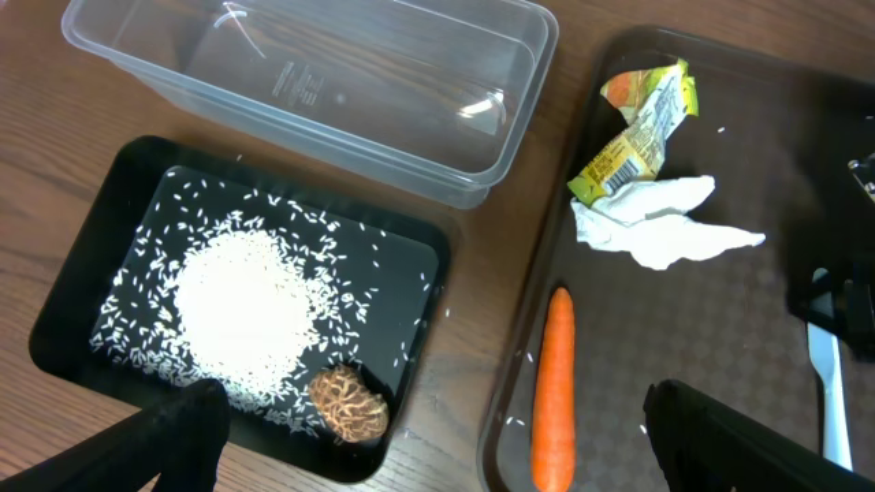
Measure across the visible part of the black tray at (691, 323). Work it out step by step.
Actual size ≈ 20.4 cm
Edges: (538, 248), (797, 320)
Size in the image = √((797 − 538)² + (320 − 248)²) = 269 px
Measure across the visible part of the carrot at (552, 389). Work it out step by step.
Actual size ≈ 2.6 cm
Edges: (536, 389), (573, 389)
Size in the image = 573 − 536 = 37 px
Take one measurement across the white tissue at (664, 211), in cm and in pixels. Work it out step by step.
Actual size ≈ 5.9 cm
Edges: (657, 181), (676, 260)
Size in the image = √((676 − 657)² + (260 − 181)²) = 81 px
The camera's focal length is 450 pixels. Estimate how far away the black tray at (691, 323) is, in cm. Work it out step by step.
Depth = focal length × actual size / size in the image = 450 × 20.4 / 269 = 34.1 cm
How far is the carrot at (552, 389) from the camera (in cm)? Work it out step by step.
Depth = focal length × actual size / size in the image = 450 × 2.6 / 37 = 31.6 cm
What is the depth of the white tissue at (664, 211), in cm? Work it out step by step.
Depth = focal length × actual size / size in the image = 450 × 5.9 / 81 = 32.8 cm
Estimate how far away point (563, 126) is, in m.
0.375
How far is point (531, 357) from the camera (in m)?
0.335
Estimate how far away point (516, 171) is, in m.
0.369
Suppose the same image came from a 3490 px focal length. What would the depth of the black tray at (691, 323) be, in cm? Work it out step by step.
Depth = focal length × actual size / size in the image = 3490 × 20.4 / 269 = 264.7 cm
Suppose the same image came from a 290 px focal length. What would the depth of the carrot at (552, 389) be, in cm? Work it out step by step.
Depth = focal length × actual size / size in the image = 290 × 2.6 / 37 = 20.4 cm
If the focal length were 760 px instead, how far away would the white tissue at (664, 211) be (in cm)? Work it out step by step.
Depth = focal length × actual size / size in the image = 760 × 5.9 / 81 = 55.4 cm
